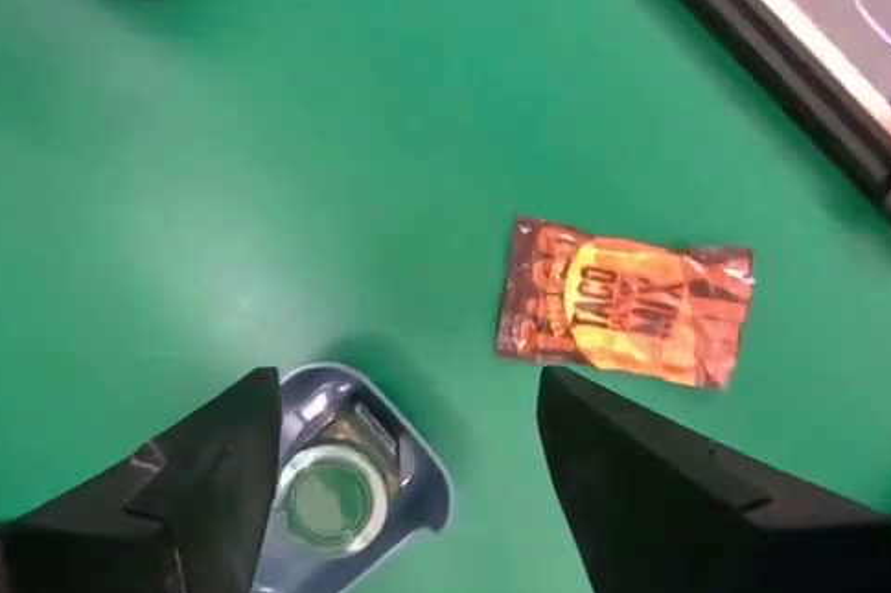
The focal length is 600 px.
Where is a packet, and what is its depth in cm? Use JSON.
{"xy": [624, 306], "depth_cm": 31.8}
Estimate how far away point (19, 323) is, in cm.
35.3
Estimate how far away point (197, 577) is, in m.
0.064
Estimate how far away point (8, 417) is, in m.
0.354
